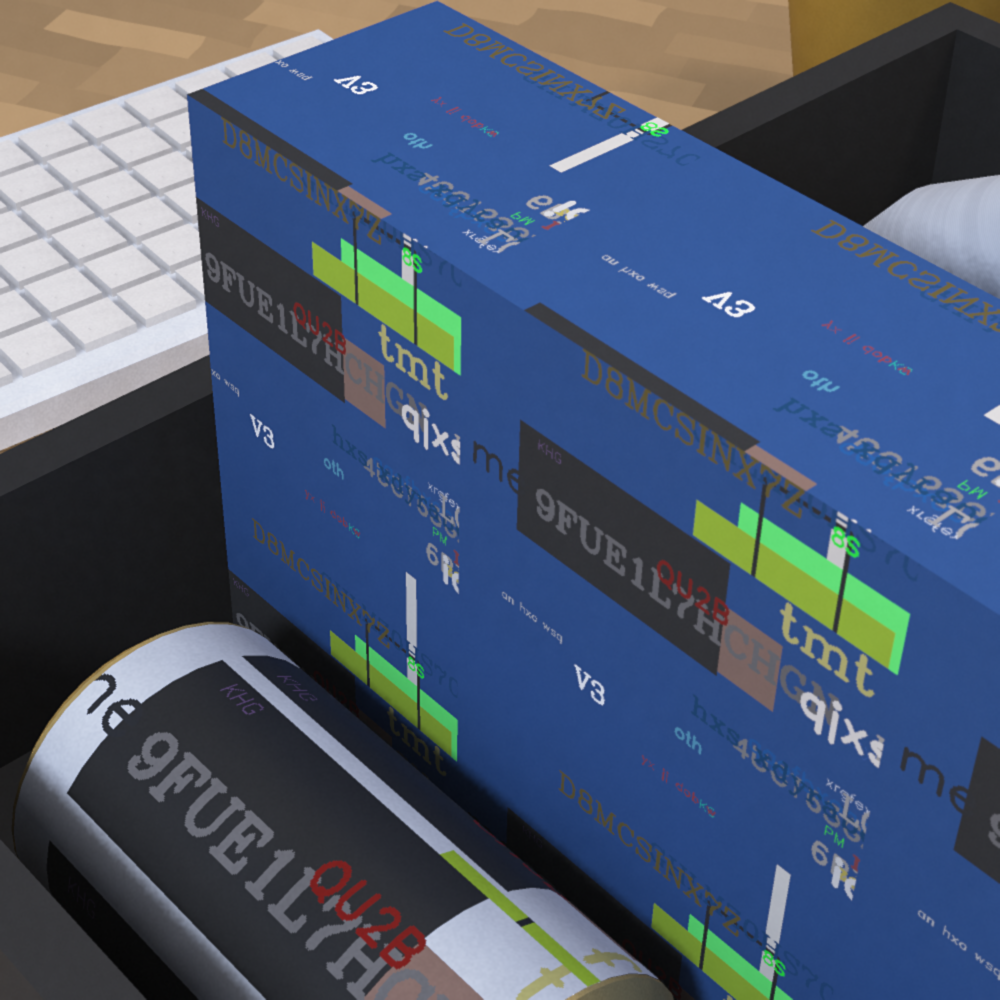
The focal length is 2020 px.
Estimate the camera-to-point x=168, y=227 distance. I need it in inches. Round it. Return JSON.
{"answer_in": 23}

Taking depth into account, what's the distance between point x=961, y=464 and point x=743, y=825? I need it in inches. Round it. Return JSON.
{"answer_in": 3}

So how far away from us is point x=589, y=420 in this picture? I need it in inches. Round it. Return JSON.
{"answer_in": 12}

